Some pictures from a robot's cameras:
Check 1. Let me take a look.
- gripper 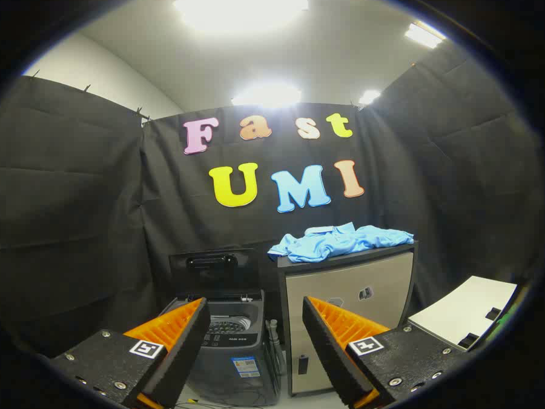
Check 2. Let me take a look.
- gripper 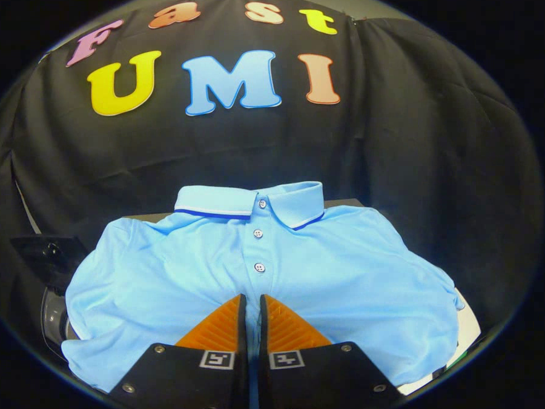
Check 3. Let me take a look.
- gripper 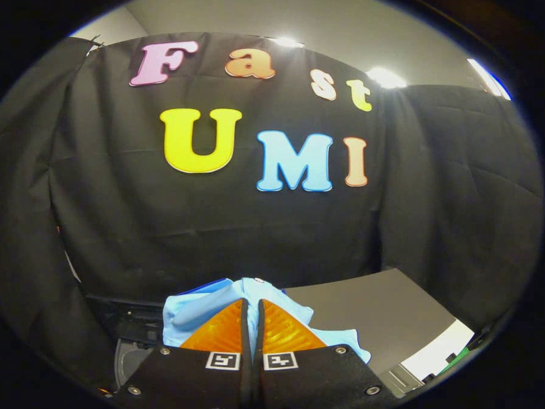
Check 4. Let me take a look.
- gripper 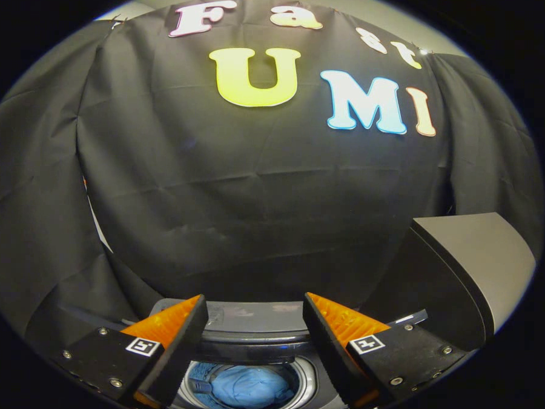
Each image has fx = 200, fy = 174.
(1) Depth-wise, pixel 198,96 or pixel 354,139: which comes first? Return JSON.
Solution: {"result": "pixel 198,96"}
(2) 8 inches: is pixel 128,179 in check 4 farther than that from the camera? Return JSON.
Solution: {"result": true}
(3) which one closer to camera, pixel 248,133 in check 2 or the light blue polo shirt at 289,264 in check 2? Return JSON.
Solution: {"result": "light blue polo shirt at 289,264 in check 2"}
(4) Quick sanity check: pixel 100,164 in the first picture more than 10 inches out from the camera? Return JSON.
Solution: {"result": true}
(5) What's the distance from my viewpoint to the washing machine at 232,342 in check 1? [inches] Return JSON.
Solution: {"result_in": 16.6}
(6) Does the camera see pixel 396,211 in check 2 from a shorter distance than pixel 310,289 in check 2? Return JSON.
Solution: {"result": false}
